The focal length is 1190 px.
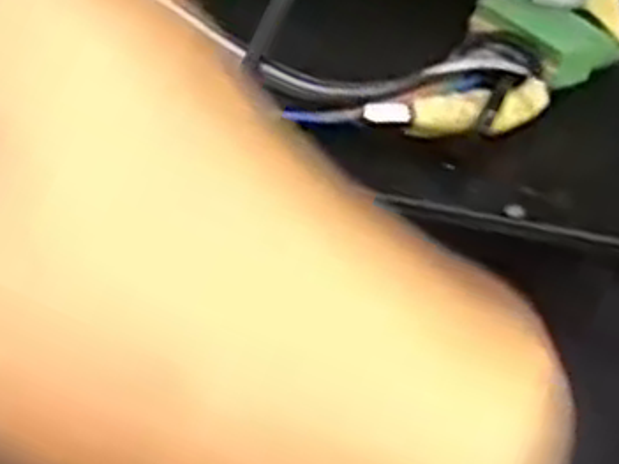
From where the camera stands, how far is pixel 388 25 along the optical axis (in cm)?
39.7

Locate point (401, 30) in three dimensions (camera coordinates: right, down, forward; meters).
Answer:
(0.030, -0.066, 0.395)

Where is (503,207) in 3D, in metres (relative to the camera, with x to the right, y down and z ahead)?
(0.056, -0.007, 0.351)

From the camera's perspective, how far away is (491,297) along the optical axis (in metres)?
0.152

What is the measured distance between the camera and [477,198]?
0.354 metres

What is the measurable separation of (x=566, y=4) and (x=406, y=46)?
0.051m

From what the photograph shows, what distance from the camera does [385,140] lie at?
0.360 m

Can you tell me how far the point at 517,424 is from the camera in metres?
0.143

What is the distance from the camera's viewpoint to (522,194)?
0.352m

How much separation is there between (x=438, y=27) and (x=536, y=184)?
0.228 ft

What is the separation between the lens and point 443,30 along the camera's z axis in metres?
0.393

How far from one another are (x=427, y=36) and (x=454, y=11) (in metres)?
0.011

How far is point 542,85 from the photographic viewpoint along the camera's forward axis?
0.360 metres

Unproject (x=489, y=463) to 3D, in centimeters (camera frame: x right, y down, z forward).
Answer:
(2.1, 2.7, 14.2)

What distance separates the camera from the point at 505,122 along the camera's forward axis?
0.352m
